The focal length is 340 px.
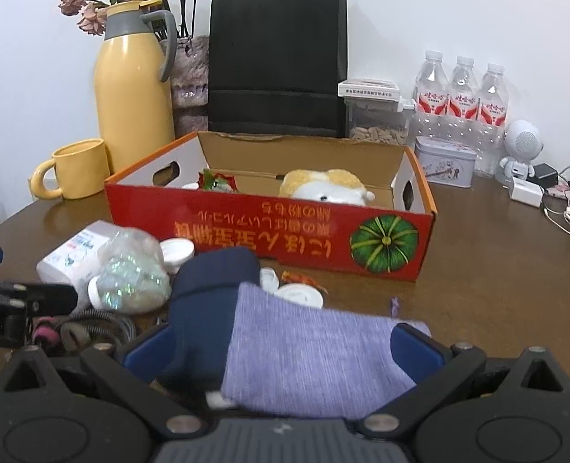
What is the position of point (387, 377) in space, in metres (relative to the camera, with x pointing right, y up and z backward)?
(0.061, -0.086, -0.179)

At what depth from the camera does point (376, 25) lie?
55.0 cm

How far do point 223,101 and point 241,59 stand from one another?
0.09 meters

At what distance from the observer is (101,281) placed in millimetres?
229

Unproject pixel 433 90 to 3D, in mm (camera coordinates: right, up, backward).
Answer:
(270, 260, -536)

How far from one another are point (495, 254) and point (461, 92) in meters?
0.35

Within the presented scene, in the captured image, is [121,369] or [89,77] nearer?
[121,369]

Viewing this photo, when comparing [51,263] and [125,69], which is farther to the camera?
[125,69]

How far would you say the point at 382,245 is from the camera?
28.0cm

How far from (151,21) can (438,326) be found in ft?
2.00

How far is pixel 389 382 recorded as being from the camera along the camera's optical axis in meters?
0.17

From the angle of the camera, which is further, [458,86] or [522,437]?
[458,86]

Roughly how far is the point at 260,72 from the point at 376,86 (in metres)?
0.21

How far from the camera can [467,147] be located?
51.5 cm

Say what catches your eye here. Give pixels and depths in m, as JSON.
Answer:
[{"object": "plush toy", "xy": [323, 187], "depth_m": 0.322}, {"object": "lilac cloth", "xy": [307, 357], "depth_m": 0.182}, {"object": "brown table", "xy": [489, 276], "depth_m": 0.300}, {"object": "red box", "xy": [286, 234], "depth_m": 0.297}, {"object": "navy pouch", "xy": [212, 294], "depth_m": 0.221}]

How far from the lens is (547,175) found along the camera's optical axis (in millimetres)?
513

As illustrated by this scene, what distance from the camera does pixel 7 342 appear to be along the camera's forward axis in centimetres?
10.4

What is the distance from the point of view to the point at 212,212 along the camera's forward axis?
11.94 inches
